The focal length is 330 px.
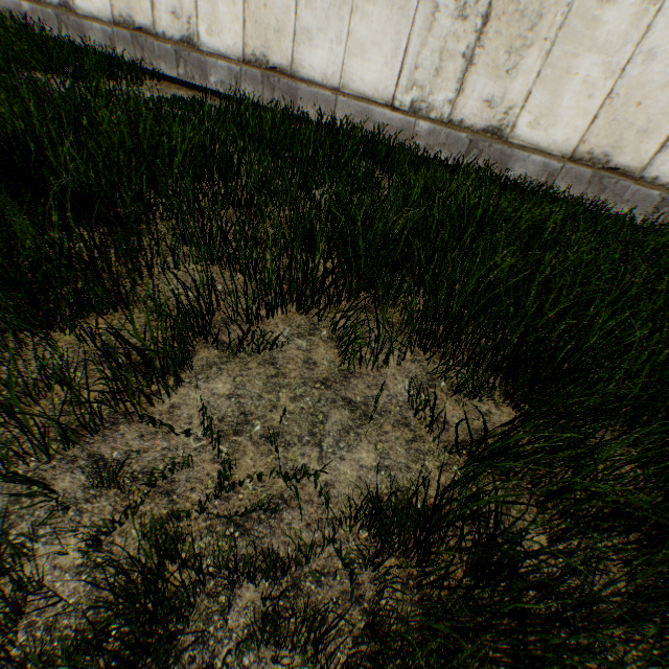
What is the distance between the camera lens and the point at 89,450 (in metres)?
1.70

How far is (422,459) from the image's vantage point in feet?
6.67

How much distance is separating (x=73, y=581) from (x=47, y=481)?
49 cm

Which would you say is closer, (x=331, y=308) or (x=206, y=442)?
(x=206, y=442)

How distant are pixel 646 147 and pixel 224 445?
8464 millimetres

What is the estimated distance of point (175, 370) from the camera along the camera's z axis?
6.44ft

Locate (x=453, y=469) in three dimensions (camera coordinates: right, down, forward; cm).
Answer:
(72, 82, 202)

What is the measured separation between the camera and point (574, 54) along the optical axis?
570cm

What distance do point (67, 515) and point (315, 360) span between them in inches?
61.3

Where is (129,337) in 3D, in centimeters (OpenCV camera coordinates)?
(-140, 2, 229)

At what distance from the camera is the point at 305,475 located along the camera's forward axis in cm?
175

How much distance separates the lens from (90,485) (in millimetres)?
1584

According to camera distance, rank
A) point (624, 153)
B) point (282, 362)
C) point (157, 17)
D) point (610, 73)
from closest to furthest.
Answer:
point (282, 362) → point (610, 73) → point (624, 153) → point (157, 17)

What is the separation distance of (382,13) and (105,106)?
207 inches

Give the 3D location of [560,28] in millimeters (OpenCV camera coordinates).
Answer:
(3779, -5106, 5586)

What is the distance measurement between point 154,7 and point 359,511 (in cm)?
1125

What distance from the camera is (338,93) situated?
24.0 ft

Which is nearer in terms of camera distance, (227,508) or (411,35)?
(227,508)

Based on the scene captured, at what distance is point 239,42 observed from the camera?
747 centimetres

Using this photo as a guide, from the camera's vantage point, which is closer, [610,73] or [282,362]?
[282,362]

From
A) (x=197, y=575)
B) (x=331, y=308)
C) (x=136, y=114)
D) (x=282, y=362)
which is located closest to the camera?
(x=197, y=575)

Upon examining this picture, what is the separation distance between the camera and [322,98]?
746 centimetres

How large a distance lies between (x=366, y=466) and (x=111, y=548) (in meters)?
1.25
